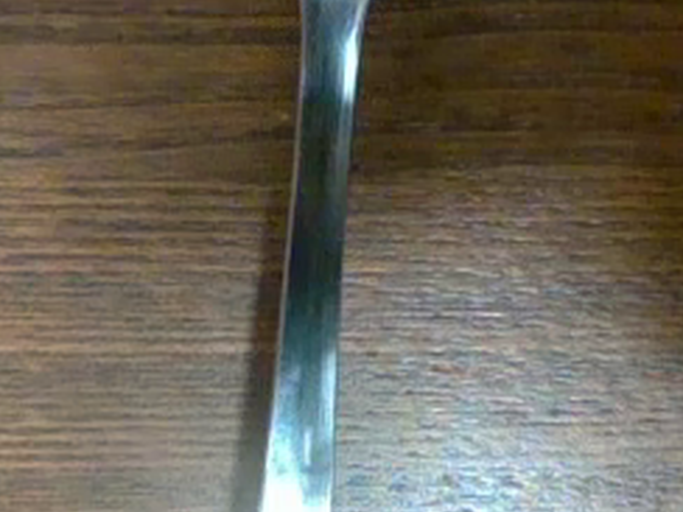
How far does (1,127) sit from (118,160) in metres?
0.01

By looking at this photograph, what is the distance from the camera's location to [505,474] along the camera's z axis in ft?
0.37

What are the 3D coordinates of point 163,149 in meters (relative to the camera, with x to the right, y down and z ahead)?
(-0.019, -0.011, 0.098)

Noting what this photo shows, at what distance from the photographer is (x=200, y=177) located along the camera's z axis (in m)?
0.10

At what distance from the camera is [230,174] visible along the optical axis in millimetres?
100

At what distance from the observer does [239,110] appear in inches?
3.84

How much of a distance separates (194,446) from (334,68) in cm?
4.8

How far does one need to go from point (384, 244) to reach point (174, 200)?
2.4cm

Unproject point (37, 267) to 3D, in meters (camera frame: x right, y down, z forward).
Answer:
(-0.033, 0.001, 0.102)

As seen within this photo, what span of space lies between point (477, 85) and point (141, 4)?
36mm

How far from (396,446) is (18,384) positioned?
4.5 centimetres

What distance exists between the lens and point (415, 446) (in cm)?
11.0

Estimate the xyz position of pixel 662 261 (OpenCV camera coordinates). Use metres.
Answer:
(0.038, 0.001, 0.105)

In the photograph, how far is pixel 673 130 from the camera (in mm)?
100

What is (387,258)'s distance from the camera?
10.3cm

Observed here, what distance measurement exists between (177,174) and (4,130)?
1.9cm

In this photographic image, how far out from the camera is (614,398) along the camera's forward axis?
11.0 centimetres

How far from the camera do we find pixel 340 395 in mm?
108
